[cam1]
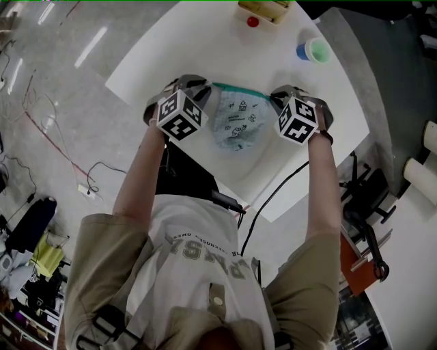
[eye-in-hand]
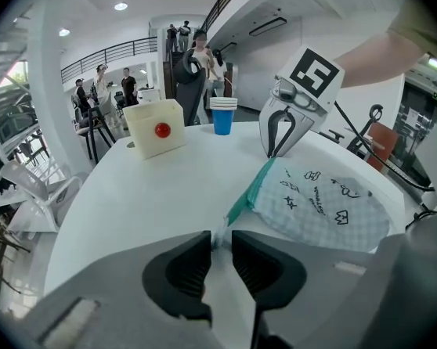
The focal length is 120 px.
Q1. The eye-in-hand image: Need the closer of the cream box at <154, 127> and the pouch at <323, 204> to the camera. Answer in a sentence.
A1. In the comparison between the cream box at <154, 127> and the pouch at <323, 204>, the closer to the camera is the pouch.

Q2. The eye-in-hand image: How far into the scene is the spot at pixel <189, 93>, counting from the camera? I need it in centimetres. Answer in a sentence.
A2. The distance between the lens and the spot at pixel <189, 93> is 55.7 centimetres.

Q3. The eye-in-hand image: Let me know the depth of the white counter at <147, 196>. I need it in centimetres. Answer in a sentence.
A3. From the lens, the white counter at <147, 196> is about 15.0 centimetres away.

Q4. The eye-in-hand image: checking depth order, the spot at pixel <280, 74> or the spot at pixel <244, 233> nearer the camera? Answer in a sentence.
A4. Of the spot at pixel <280, 74> and the spot at pixel <244, 233>, the lower depth value goes to the spot at pixel <244, 233>.

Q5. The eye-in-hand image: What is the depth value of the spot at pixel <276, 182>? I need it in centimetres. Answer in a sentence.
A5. The depth of the spot at pixel <276, 182> is 15.2 centimetres.

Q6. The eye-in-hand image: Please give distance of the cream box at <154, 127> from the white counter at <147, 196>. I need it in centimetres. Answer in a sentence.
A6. The 3D distance between the cream box at <154, 127> and the white counter at <147, 196> comes to 13.3 centimetres.

